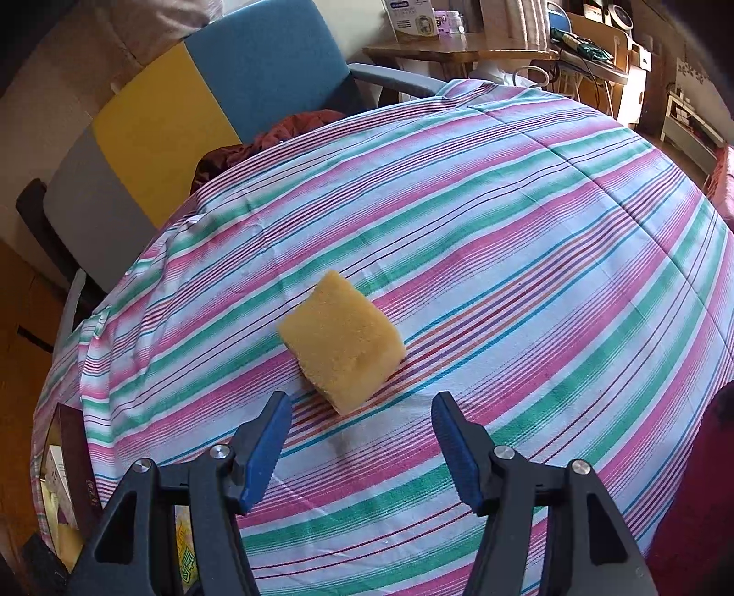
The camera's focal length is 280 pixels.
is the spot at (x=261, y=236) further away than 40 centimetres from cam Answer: No.
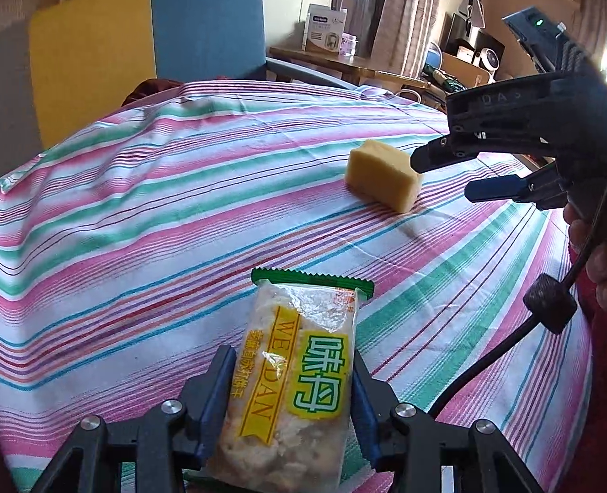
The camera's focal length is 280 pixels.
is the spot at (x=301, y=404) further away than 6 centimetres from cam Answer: Yes.
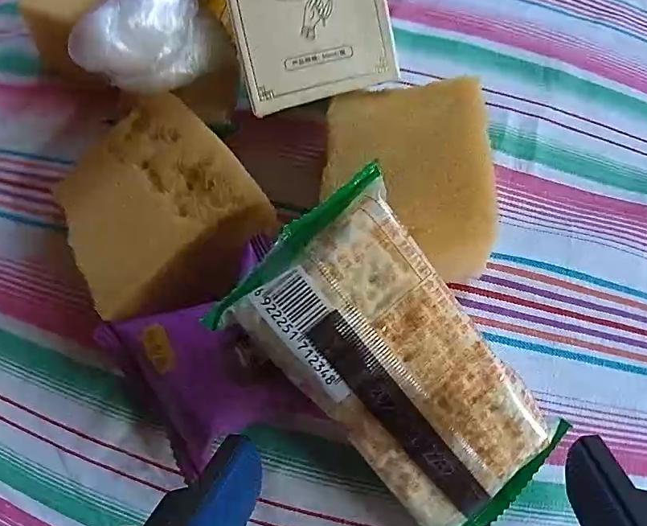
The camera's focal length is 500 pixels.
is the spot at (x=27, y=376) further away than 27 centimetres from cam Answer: No.
